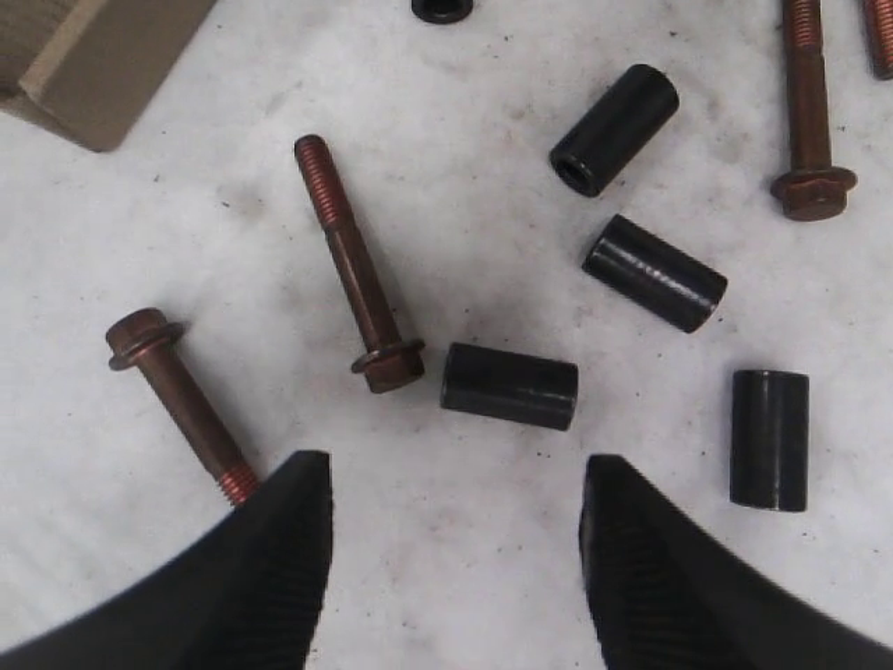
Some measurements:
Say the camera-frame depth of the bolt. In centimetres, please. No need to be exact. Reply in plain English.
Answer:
The distance from the camera to the bolt is 18 cm.
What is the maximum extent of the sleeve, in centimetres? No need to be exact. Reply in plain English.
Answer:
Tip to tip, the sleeve measures about 3 cm.
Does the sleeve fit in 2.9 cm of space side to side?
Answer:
Yes
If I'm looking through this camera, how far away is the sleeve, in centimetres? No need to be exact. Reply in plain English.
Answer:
The distance from the camera to the sleeve is 17 cm.
